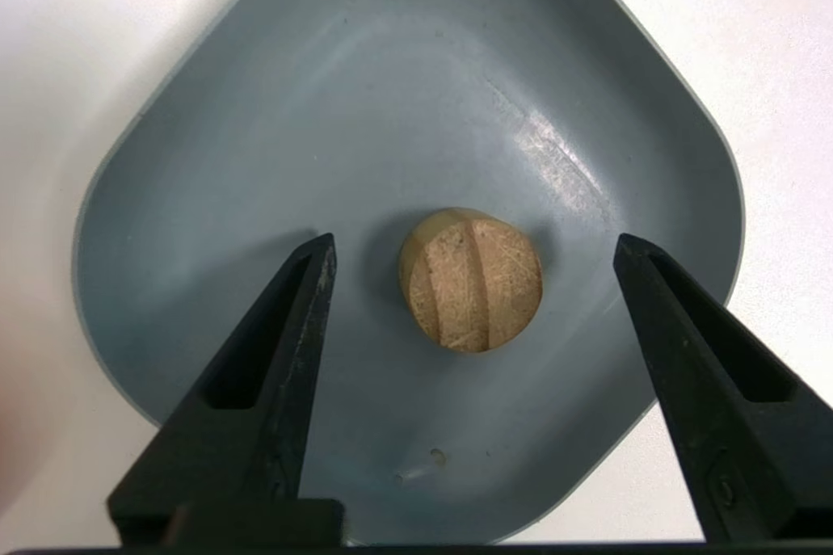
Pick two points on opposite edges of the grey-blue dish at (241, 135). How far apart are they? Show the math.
Real span ≈ 13.8 cm
Edge pixels: (197, 47), (635, 422)
Span in pixels = √((635 − 197)² + (422 − 47)²) = 577 px
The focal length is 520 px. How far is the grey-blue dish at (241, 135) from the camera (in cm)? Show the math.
Distance from the camera = focal length × real span / span in pixels = 520 × 13.8 / 577 = 12.4 cm
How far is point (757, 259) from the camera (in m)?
0.16
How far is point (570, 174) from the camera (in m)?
0.14
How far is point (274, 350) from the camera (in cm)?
9.3
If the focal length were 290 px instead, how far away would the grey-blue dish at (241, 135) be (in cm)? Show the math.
Distance from the camera = focal length × real span / span in pixels = 290 × 13.8 / 577 = 6.9 cm
